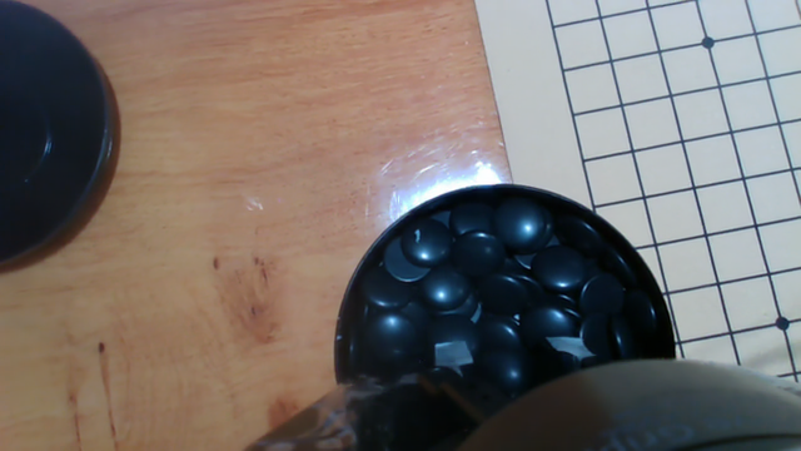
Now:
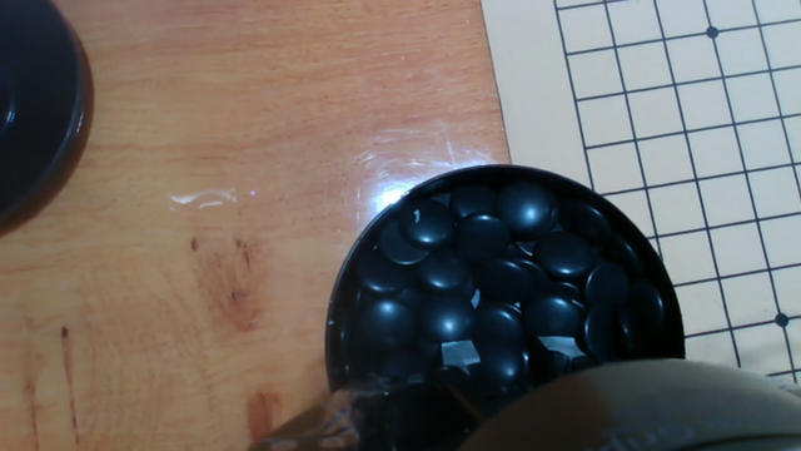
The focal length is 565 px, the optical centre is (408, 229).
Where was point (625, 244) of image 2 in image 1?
[618, 257]
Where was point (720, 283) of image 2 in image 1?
[719, 289]
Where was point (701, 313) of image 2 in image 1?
[701, 318]
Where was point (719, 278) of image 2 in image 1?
[718, 284]
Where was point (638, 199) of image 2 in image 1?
[637, 209]
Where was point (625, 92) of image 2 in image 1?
[621, 104]
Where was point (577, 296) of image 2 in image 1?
[573, 306]
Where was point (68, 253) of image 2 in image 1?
[102, 274]
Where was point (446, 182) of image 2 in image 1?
[444, 202]
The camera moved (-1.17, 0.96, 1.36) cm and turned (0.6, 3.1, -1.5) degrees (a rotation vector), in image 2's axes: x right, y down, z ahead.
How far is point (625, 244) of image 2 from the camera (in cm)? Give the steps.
Match in image 1: (618, 257)
Lens distortion: small
Corrected for the turn = (618, 257) rotated by (-0.6, -3.1, 1.5) degrees = (583, 267)
Disparity in x = 583 - 625 = -42 px
Pixels from centre = 583 - 408 = 175 px
Depth = (focal length * move right - pixels from centre * move ahead) / disparity = (565 * (-1.17) - 175 * 1.36) / (-42) = (-661.05 - 238) / (-42) = -899.05 / (-42) = 21.4 cm
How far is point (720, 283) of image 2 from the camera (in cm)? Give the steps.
Match in image 1: (719, 289)
Lens distortion: small
Corrected for the turn = (719, 289) rotated by (-0.6, -3.1, 1.5) degrees = (679, 301)
Disparity in x = 679 - 720 = -41 px
Pixels from centre = 679 - 408 = 271 px
Depth = (focal length * move right - pixels from centre * move ahead) / disparity = (565 * (-1.17) - 271 * 1.36) / (-41) = (-661.05 - 368.56) / (-41) = -1029.61 / (-41) = 25.1 cm
